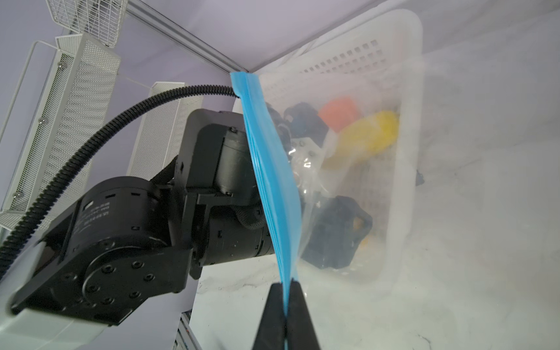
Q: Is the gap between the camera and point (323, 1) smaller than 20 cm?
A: Nope.
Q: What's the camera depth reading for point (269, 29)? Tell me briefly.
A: 52.4 cm from the camera.
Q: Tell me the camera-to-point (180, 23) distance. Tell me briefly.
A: It's about 58.3 cm away.
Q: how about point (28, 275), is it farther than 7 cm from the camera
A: Yep.
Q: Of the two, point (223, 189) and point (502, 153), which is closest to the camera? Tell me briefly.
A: Point (223, 189) is the nearer one.
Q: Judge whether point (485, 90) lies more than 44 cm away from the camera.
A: Nope.
